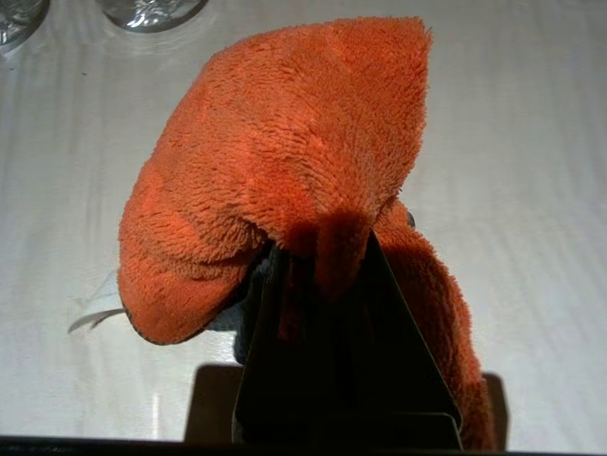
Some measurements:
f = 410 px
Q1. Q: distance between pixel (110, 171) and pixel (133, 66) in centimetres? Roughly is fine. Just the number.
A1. 6

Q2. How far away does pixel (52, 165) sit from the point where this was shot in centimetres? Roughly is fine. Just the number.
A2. 18

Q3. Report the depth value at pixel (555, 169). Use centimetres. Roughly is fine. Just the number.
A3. 17

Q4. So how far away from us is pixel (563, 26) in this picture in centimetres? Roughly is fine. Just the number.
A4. 19

